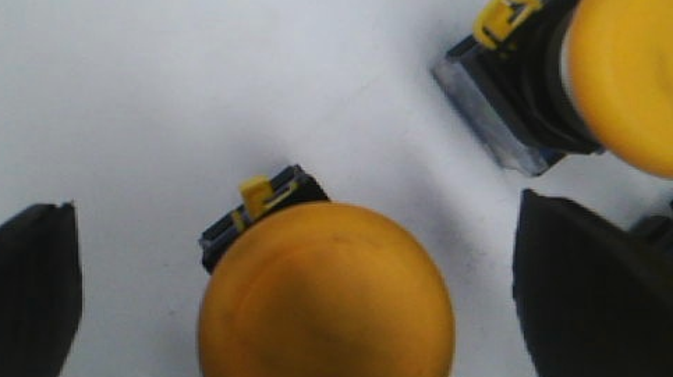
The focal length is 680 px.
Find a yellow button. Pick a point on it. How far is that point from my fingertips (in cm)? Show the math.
Where the fingertips would meet: pixel (292, 286), depth ≈ 11.6 cm
Yellow button: pixel (326, 327), depth ≈ 10.0 cm
Ahead = object depth - fingertip depth = 10.0 - 11.6 = -1.6 cm
Right of the fingertips ≈ 0.5 cm
Down from the fingertips ≈ 0.1 cm
Total distance = √(ahead² + right² + down²) = √((-1.6)² + 0.5² + 0.1²) = 1.7 cm
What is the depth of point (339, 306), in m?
0.10
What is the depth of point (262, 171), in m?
0.18
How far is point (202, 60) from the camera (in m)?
0.18
